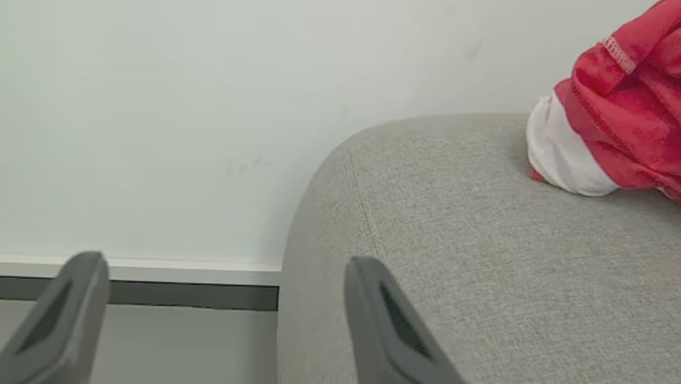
Give me the depth of the cushion at [556, 383].
A) 7.0 inches
B) 10.3 inches
C) 15.2 inches
B)
what's the real distance the point at [658, 227] to the cushion at [556, 383]
A) 9.8 inches
B) 5.1 inches
B)
From where this photo was taken, how far away is the point at [440, 180]?
A) 16.0 inches
B) 7.6 inches
A)
